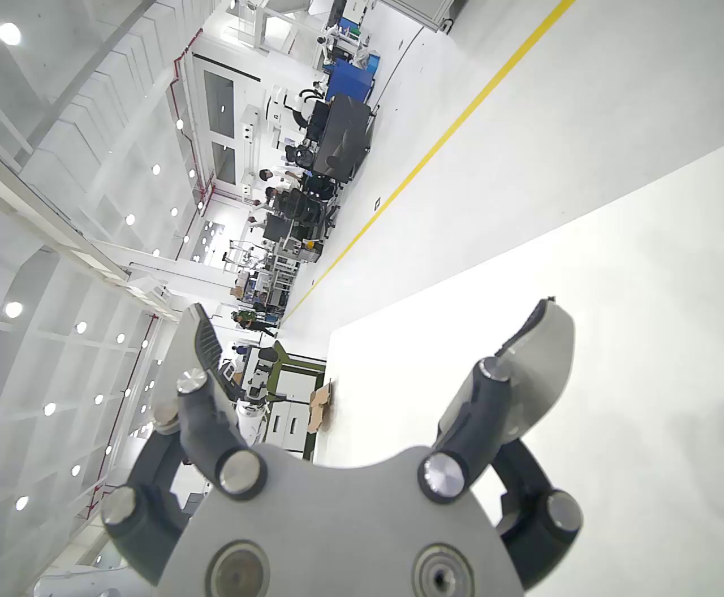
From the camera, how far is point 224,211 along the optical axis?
20.537ft

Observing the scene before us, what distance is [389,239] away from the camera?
208.0cm

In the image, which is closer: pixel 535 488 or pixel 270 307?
pixel 535 488

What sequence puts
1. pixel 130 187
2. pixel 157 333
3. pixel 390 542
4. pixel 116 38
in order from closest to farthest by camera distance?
pixel 390 542
pixel 116 38
pixel 130 187
pixel 157 333

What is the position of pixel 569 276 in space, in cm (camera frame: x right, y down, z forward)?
(22.1, -1.1, 27.5)

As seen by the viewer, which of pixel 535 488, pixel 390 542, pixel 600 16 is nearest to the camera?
pixel 390 542

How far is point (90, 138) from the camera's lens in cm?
362.5

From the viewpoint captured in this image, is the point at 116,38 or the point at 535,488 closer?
the point at 535,488

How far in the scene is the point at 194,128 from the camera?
19.784 feet

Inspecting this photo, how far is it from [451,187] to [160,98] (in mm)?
6274

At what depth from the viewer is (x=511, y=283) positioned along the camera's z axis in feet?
1.130

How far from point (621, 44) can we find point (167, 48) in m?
6.487

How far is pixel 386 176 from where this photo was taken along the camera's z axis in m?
2.434

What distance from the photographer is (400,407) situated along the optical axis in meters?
0.501

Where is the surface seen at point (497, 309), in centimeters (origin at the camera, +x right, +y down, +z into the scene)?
(18.3, 3.0, 35.5)

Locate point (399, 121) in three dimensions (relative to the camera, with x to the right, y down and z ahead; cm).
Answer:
(37.3, -159.5, 252.9)

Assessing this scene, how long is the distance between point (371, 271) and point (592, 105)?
1624mm

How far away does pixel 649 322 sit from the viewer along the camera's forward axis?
0.202 metres

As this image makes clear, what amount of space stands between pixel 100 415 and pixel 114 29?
22.767 ft

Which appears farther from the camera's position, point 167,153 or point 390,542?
point 167,153

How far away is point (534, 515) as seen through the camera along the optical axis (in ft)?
0.210

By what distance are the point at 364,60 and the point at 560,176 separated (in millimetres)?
4073

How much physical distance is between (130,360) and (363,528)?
7823 mm
